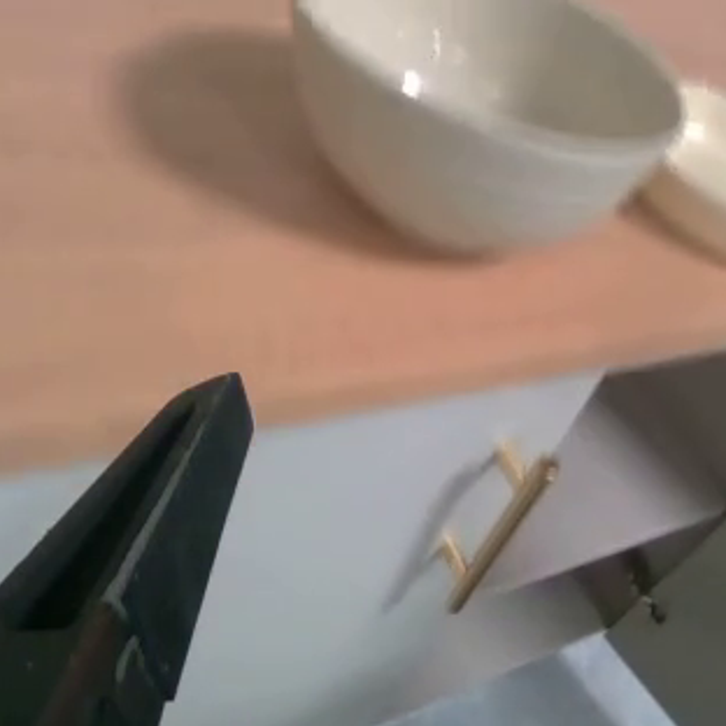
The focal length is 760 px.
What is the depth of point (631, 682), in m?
1.083
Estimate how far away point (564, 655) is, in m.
1.064
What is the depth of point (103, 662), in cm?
7.6
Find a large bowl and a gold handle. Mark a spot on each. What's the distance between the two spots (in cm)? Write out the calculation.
Large bowl: at (475, 161), depth ≈ 23.6 cm
Gold handle: at (534, 478), depth ≈ 36.7 cm
Difference in the image plane ≈ 11.1 cm
Depth difference = 36.7 − 23.6 = 13.1 cm
Straight-line distance = √(difference in the image plane² + depth difference²) = √(11.1² + 13.1²) = 17.2 cm
